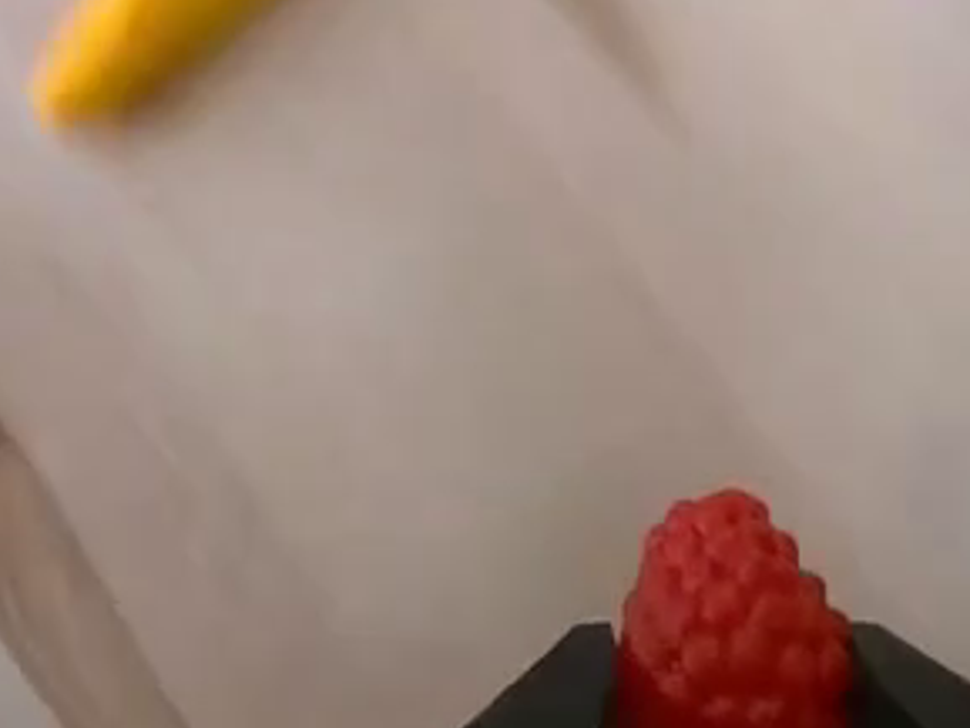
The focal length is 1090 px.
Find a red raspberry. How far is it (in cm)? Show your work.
Location: (730, 652)
Edge pixels: (622, 637), (847, 637)
Size in the image = 847 − 622 = 225 px
Real size ≈ 2.1 cm
Distance from the camera = focal length × real size / size in the image = 1090 × 2.1 / 225 = 10.2 cm
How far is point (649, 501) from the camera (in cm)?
13.7
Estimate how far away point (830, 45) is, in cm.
14.2
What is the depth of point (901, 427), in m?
0.14
